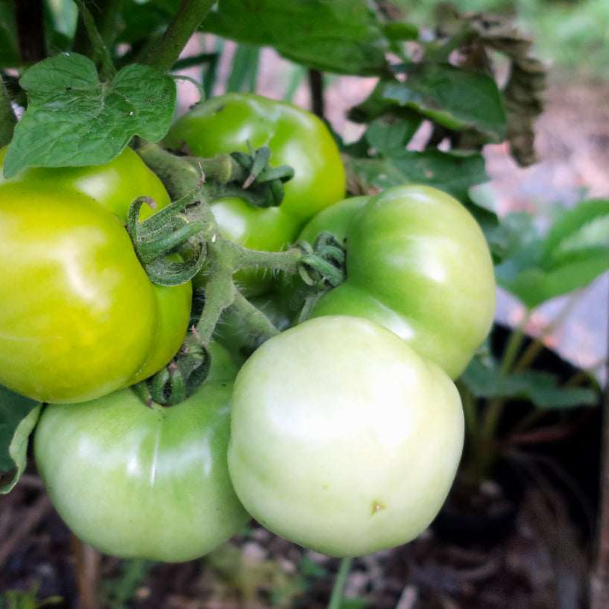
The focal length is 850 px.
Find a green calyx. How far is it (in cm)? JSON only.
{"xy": [167, 240], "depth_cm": 22.7}
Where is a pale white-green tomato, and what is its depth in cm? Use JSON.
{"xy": [342, 437], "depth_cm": 21.4}
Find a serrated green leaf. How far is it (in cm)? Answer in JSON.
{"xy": [87, 112], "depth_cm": 22.7}
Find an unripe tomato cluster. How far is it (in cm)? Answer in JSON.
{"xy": [252, 419], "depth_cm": 22.3}
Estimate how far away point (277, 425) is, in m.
0.218
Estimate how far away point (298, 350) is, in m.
0.228
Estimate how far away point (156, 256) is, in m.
0.232
